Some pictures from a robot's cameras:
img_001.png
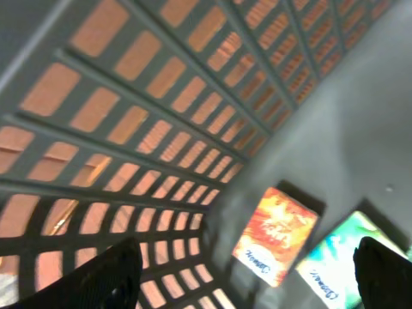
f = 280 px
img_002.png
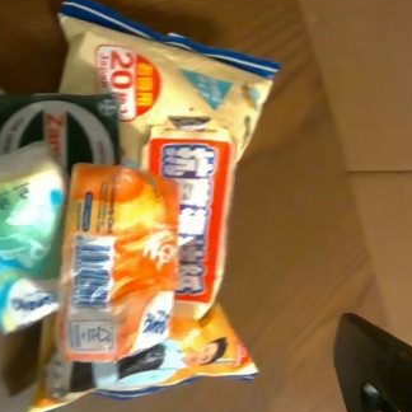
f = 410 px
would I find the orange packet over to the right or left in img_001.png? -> Right
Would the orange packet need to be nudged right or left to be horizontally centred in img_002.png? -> Right
